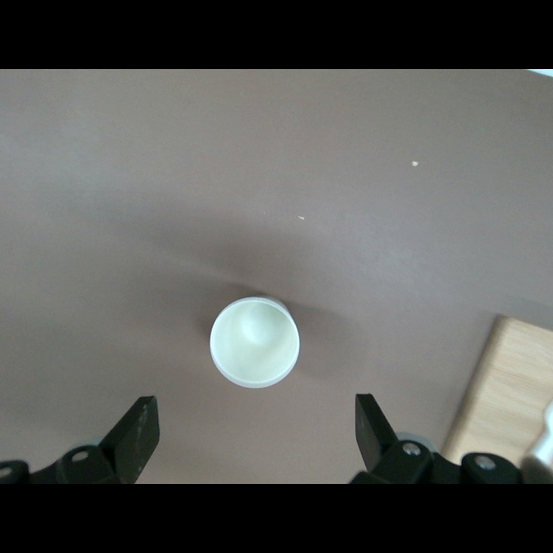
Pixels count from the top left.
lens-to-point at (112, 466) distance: 4.3 inches
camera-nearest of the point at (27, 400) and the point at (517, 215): The point at (517, 215)
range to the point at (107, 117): 14.1 inches
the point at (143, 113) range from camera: 14.0 inches
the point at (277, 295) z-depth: 14.2 inches
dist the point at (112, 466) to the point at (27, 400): 15.1 inches
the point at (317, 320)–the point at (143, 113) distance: 11.4 inches
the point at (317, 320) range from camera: 14.2 inches
